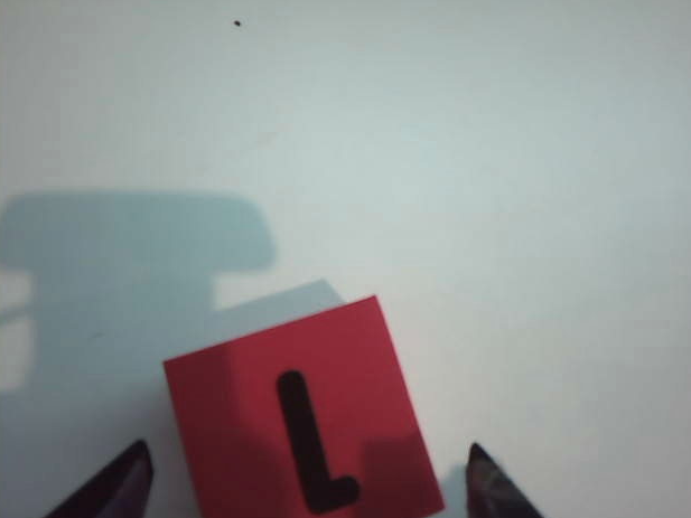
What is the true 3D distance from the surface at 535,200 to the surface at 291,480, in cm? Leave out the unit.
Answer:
13.1
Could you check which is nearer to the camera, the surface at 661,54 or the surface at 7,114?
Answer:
surface at 7,114
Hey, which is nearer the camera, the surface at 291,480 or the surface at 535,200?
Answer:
surface at 291,480
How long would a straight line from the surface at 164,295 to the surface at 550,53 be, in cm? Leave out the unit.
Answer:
17.0
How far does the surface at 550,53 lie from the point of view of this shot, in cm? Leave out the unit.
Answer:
19.9
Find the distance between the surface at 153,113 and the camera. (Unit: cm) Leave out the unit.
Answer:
17.8
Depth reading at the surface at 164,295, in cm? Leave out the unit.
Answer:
16.6
